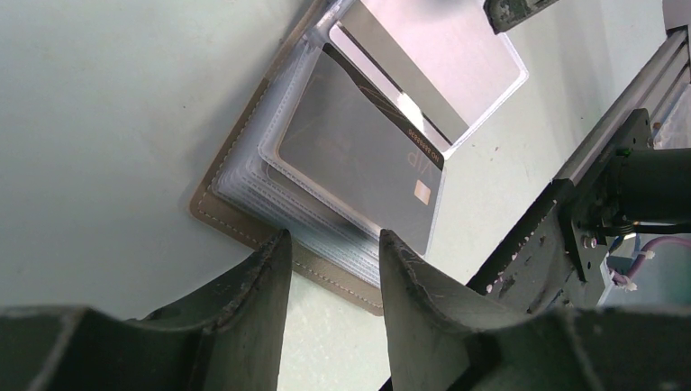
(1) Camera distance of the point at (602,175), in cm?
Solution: 32.4 centimeters
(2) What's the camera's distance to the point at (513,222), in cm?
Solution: 26.2 centimeters
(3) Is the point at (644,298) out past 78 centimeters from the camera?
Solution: no
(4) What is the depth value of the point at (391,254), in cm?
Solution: 11.6 centimeters
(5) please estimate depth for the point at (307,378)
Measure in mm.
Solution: 165 millimeters
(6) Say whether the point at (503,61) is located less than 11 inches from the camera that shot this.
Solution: yes
